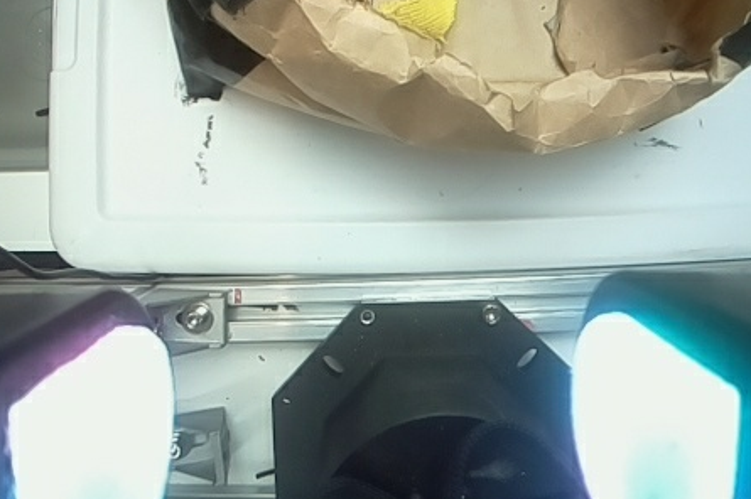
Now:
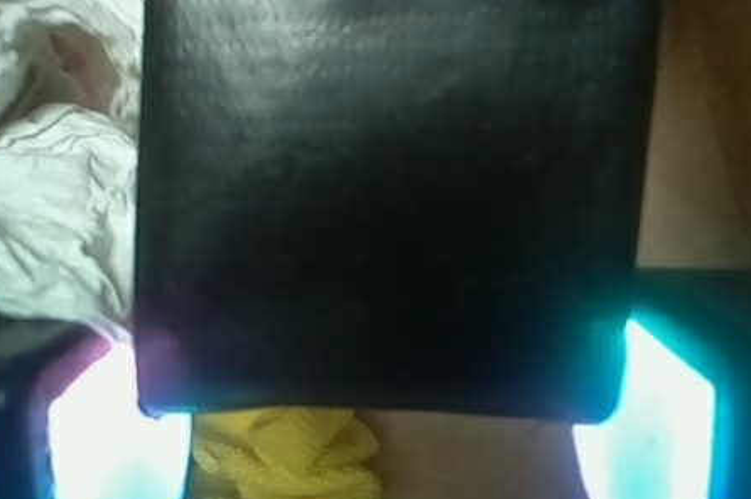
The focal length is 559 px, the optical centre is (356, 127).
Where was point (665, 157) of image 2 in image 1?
out of view
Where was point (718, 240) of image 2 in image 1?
[648, 13]
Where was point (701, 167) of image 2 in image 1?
out of view
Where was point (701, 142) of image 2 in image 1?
out of view
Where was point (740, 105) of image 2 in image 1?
out of view
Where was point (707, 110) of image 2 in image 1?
out of view
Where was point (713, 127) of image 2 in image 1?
out of view
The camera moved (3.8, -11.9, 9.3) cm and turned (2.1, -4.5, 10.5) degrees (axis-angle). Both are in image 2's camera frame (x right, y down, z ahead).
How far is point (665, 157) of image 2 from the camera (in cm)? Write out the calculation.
Match in image 1: out of view, so can't triangulate
Estimated depth ≈ 19.1 cm
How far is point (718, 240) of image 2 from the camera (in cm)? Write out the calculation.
Match in image 1: (648, 13)
Lens distortion: too large to triangulate
Estimated depth ≈ 18.7 cm
